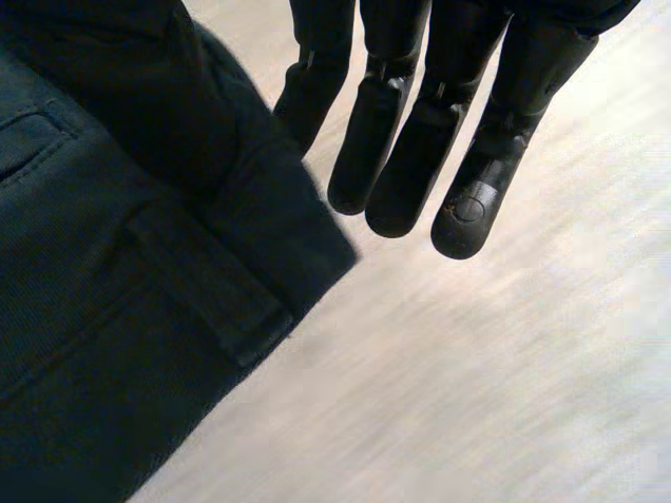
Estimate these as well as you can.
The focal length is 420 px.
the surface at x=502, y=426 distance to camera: 15.1 inches
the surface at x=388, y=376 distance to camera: 15.9 inches
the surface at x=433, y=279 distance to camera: 16.0 inches
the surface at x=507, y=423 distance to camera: 15.1 inches
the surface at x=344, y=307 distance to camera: 16.4 inches
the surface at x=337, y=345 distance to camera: 16.2 inches
